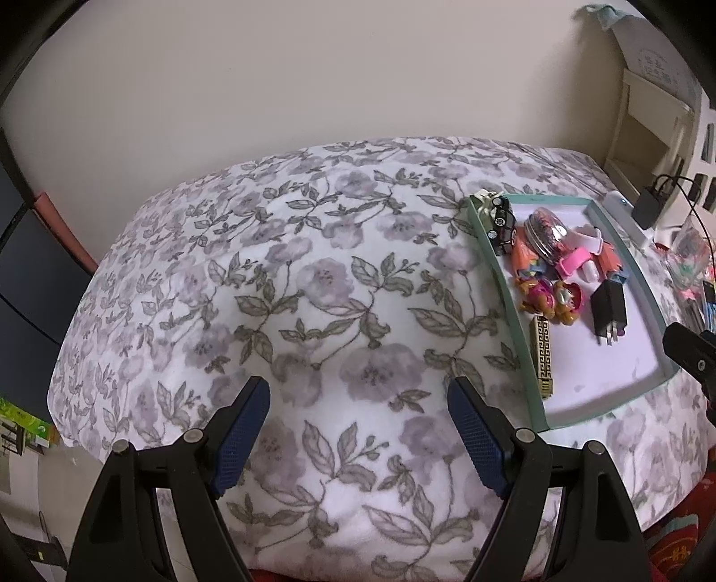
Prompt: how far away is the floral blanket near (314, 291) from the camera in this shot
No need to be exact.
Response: About 31 cm

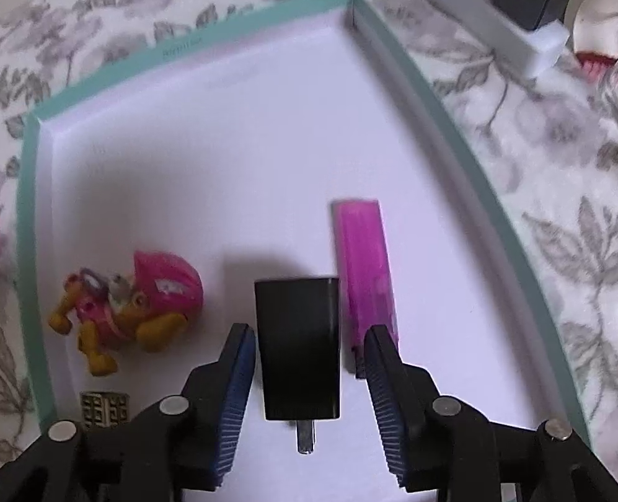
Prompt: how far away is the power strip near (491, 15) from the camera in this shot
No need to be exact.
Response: About 20 cm

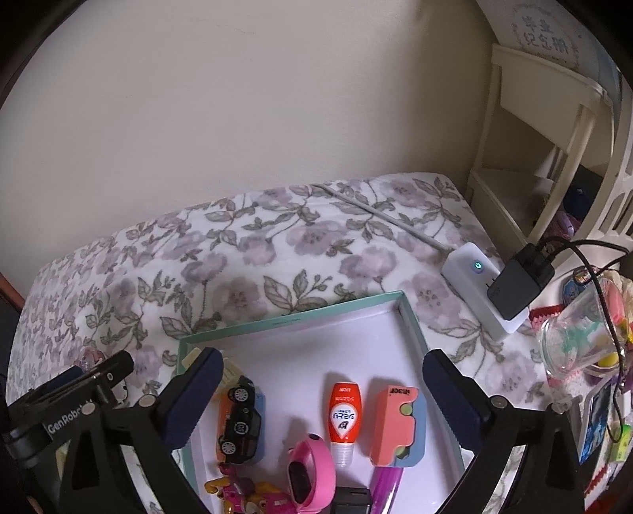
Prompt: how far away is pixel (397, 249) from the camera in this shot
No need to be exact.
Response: About 29 cm

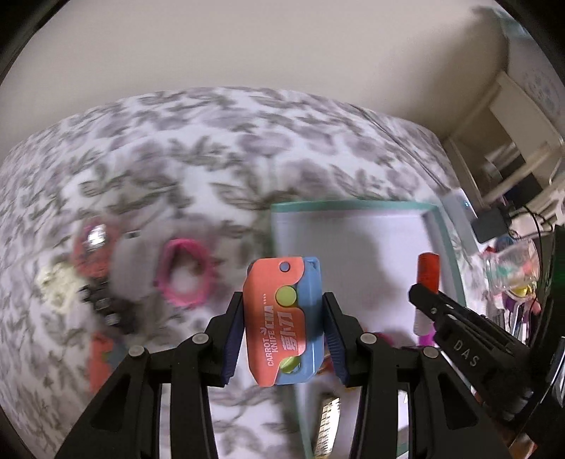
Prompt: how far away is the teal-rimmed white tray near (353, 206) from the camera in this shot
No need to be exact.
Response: About 22 cm

